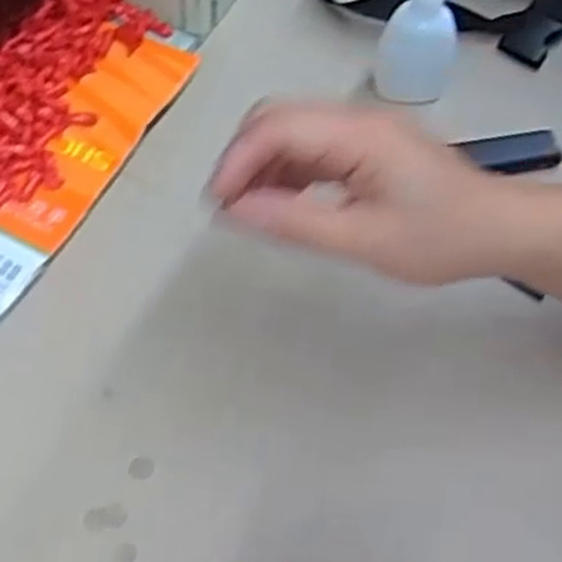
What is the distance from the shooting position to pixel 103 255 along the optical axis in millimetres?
473

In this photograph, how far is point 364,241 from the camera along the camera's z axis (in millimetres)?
356

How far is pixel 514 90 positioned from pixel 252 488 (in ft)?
1.043

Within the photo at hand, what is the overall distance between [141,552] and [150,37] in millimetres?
306

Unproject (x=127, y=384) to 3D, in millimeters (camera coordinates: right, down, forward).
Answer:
(-74, 49, 445)

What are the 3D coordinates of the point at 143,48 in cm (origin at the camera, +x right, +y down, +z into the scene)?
(-8.5, -14.3, 54.5)

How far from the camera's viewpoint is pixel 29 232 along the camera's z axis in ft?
1.554

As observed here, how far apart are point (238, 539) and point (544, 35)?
372mm

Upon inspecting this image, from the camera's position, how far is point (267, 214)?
362 mm

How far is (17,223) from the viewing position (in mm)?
475

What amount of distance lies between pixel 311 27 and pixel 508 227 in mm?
284

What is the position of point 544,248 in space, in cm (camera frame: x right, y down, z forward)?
(10.7, -1.4, 37.4)

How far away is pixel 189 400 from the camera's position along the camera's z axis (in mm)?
448

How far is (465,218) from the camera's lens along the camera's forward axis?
358 millimetres

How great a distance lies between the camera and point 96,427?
43.1 centimetres

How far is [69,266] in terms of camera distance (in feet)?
1.530

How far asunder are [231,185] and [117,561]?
0.552ft
